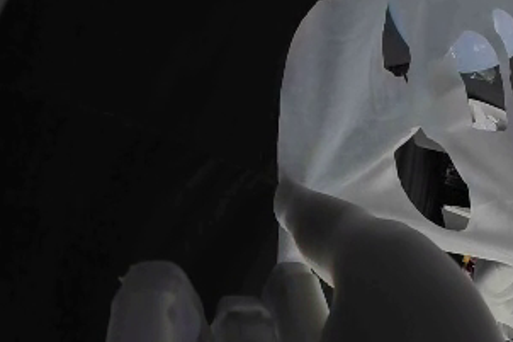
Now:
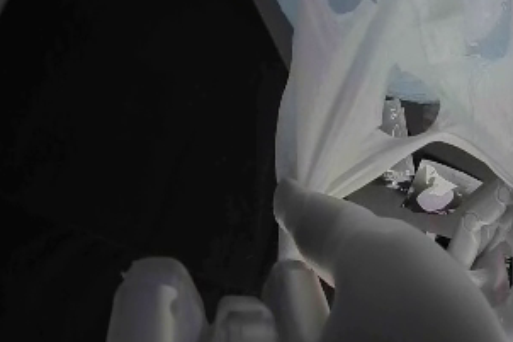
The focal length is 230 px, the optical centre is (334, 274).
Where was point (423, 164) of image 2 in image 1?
[470, 102]
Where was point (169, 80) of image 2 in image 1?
[269, 40]
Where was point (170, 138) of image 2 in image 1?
[273, 83]
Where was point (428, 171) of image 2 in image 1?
[475, 107]
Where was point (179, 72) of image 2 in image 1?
[276, 33]
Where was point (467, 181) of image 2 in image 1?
[506, 116]
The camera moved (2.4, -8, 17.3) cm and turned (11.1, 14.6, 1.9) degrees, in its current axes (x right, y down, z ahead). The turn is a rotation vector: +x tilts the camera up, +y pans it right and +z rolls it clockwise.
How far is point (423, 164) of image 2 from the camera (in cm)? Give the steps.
Same point in image 1: (470, 102)
Lens distortion: too large to triangulate
Depth by eye ≈ 40.2 cm
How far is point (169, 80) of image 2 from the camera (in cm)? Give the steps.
Same point in image 1: (269, 40)
Lens distortion: too large to triangulate
Depth by eye ≈ 33.4 cm
